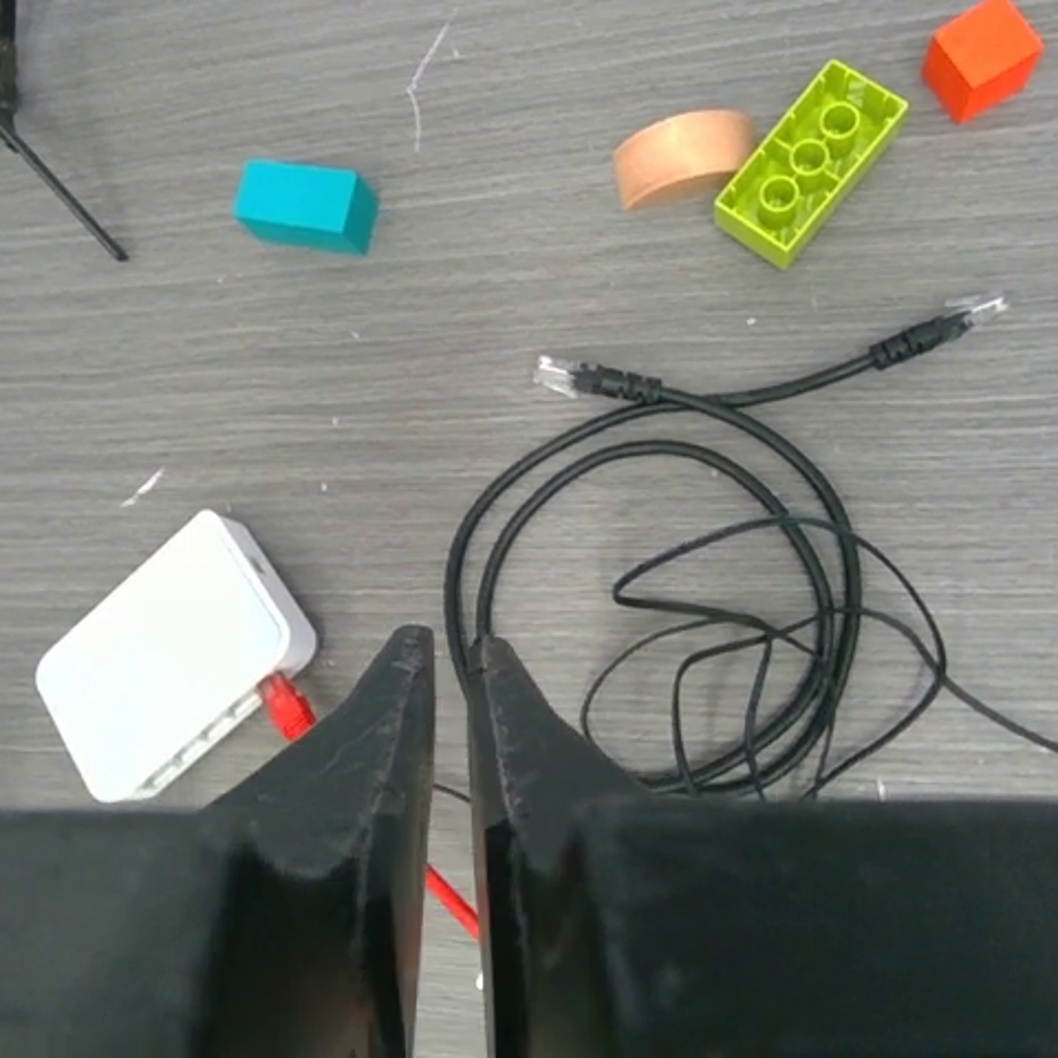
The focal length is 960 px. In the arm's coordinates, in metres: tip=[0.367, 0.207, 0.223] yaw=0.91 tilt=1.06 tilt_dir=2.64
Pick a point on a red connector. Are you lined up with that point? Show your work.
Red connector: pixel (287, 706)
Where the gripper would land if lowered straight down: (611, 677)
Error right in the picture ≈ -0.115 m
Error up in the picture ≈ -0.010 m
Picture right, in the arm's axes = (cos(yaw), sin(yaw)) = (cos(0.91), sin(0.91)) = (0.614, 0.790)
Picture up, in the arm's axes = (-sin(yaw), cos(yaw)) = (-0.790, 0.614)
Move = error right × picture right + error up × picture up = -0.115 × (0.614, 0.790) + (-0.010) × (-0.790, 0.614) = (-0.063, -0.097) m
Goal = tip + move = (0.367, 0.207) + (-0.063, -0.097) = (0.304, 0.110) m
Distance to move = √((-0.063)² + (-0.097)²) = 0.116 m
Lined up (within 0.02 m)? 0.116 ≥ 0.02, so no
